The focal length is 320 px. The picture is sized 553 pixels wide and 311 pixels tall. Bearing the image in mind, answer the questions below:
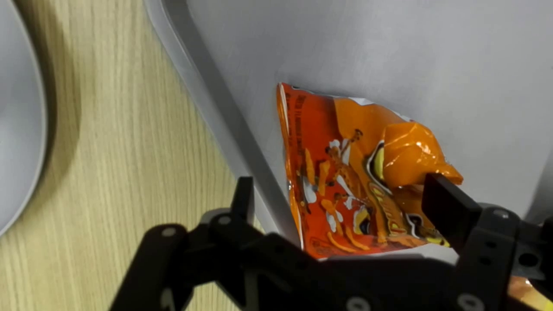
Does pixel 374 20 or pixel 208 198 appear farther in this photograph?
pixel 208 198

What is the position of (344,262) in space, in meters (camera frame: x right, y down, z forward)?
(0.019, 0.032, 0.091)

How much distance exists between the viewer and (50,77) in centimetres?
20.2

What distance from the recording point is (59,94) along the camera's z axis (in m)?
0.205

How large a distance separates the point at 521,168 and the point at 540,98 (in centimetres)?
4.8

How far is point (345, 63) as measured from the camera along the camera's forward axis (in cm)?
19.8

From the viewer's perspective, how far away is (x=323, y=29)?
7.57 inches

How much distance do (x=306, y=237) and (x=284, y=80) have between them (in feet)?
0.333

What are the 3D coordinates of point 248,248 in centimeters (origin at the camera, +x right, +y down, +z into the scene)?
(-0.9, 2.8, 9.3)

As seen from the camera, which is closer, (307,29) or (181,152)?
(307,29)

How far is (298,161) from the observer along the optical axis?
0.186 meters

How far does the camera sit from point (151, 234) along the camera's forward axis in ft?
0.343

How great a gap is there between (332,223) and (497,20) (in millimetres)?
159

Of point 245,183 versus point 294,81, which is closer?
point 245,183

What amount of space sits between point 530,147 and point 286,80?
0.171 metres

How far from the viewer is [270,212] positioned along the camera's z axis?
211mm

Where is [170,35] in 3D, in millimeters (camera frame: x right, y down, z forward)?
(-62, -66, 179)

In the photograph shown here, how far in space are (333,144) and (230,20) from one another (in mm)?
98

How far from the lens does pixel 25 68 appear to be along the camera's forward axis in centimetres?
19.0

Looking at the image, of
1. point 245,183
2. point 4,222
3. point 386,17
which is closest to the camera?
point 245,183

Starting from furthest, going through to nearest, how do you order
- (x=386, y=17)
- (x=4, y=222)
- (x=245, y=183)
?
1. (x=4, y=222)
2. (x=386, y=17)
3. (x=245, y=183)

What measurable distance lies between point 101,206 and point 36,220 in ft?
0.163

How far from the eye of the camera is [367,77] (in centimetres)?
20.0
